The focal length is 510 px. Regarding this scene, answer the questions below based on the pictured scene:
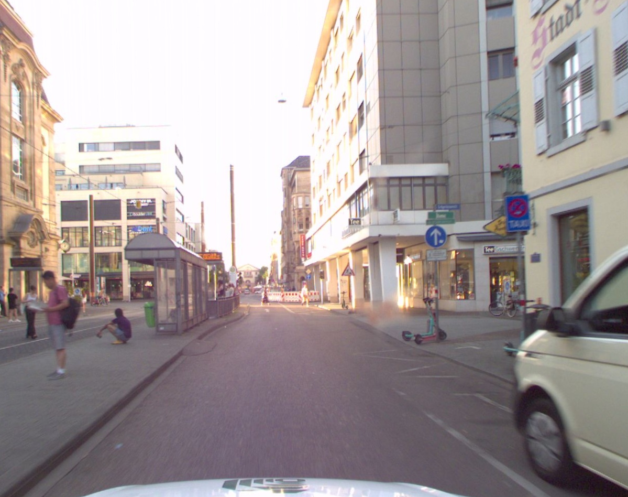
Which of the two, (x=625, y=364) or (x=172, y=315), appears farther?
(x=172, y=315)

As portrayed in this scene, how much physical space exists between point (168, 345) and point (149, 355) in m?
2.06

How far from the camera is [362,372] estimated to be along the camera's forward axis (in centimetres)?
920

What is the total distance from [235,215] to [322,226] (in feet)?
29.2

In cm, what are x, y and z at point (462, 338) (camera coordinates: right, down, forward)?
(403, 254, 1467)

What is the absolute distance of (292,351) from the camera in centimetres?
1206

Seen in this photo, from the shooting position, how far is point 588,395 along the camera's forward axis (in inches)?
146

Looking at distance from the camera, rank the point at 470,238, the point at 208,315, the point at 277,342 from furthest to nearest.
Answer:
the point at 470,238 → the point at 208,315 → the point at 277,342

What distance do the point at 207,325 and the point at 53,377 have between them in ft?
34.9

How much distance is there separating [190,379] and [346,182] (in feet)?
114

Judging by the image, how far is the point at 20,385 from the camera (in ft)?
21.7

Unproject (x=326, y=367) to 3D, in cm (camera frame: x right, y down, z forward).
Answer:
(16, 226, 962)

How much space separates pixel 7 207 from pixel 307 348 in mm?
28118

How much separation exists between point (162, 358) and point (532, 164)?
10.5 meters

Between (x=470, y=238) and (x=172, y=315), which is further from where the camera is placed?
(x=470, y=238)

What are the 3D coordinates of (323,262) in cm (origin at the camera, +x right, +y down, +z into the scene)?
(62, 168, 5608)

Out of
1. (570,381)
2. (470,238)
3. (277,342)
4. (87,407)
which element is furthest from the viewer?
(470,238)

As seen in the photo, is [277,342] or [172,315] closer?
[277,342]

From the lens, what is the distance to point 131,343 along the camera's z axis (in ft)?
39.6

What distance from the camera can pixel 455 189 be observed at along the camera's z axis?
93.6 ft

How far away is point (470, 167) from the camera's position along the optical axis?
28.4 metres

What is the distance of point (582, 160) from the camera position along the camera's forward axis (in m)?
12.1

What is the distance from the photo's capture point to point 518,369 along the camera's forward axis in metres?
4.69
